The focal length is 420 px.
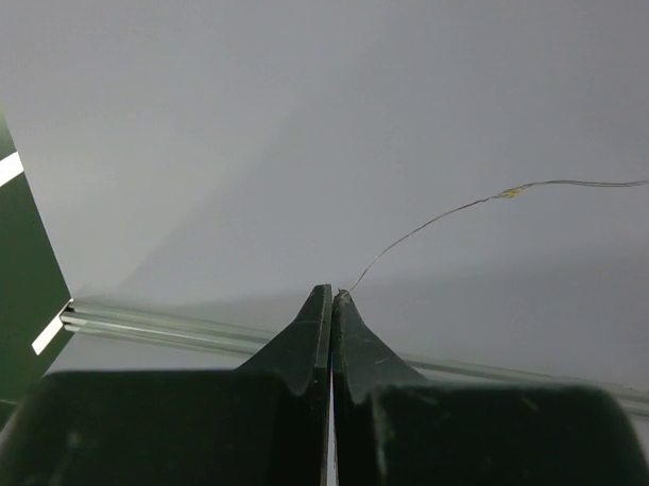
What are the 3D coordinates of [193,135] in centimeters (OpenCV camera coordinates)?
(-13.2, -10.9, 42.1)

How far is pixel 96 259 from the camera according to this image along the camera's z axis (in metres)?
0.54

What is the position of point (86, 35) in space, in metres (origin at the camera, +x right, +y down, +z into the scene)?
(-0.215, -0.187, 0.374)

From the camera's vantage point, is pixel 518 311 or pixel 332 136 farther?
pixel 518 311

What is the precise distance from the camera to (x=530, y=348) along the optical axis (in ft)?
1.81

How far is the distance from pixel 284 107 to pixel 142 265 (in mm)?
294

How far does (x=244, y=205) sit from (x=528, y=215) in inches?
11.97

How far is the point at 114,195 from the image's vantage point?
1.569ft

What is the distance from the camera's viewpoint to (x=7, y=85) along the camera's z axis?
41.0 cm

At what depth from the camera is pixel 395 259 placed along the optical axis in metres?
0.49

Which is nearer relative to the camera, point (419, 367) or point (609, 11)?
point (609, 11)

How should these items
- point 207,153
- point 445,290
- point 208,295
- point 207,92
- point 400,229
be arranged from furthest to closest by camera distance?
point 208,295 → point 445,290 → point 400,229 → point 207,153 → point 207,92

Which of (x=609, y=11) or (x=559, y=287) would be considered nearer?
(x=609, y=11)

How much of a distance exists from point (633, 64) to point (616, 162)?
89 mm

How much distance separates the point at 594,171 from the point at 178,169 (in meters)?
0.42

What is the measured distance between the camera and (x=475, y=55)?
1.123 feet

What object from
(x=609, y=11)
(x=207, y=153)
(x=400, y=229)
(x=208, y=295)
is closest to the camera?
(x=609, y=11)

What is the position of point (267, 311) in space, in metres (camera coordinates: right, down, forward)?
(-0.078, 0.093, 0.562)

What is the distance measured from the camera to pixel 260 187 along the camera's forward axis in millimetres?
449

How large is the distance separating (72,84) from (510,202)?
0.45m

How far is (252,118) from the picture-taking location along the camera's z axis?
40.2cm

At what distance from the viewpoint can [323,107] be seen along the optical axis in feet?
1.27

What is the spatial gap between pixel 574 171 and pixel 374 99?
0.668ft
